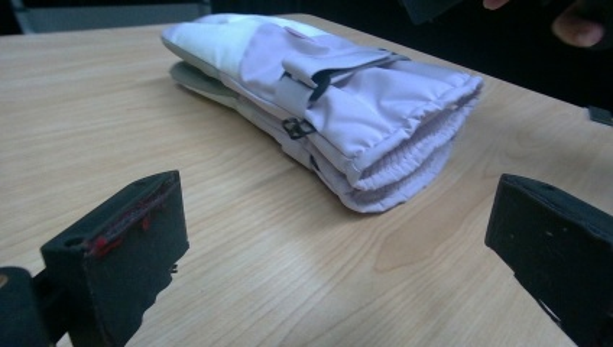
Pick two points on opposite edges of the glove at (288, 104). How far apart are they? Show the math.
Physical size ≈ 24.6 cm
Edges: (172, 69), (449, 153)
Size in pixels = √((449 - 172)² + (153 - 69)²) = 289 px
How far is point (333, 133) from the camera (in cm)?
15.8
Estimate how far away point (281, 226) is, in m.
0.172
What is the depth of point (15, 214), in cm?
15.9
